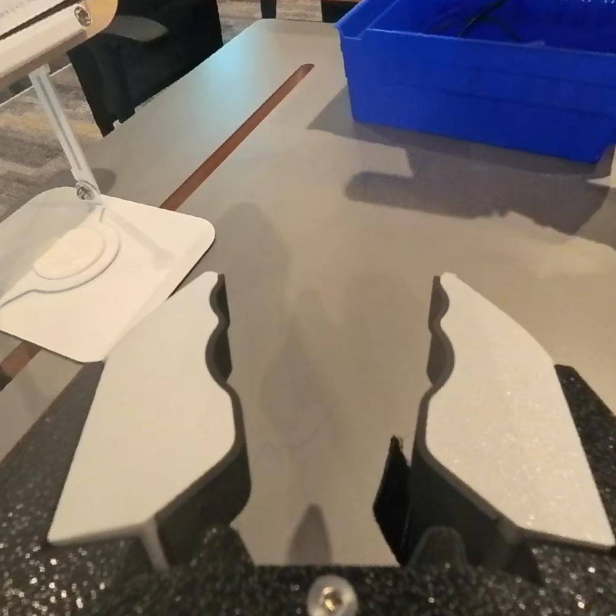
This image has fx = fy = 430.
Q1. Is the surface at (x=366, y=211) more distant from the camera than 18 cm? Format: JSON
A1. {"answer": true}

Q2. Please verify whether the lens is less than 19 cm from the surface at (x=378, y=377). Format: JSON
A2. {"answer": false}

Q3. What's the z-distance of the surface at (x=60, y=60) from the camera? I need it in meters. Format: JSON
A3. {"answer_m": 2.618}

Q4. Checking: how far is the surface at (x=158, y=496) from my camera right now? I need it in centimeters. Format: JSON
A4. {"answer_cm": 6.6}

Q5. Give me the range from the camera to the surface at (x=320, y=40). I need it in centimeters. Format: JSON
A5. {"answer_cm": 65.9}

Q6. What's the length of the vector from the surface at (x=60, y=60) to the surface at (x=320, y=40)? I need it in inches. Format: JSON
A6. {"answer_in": 105.4}

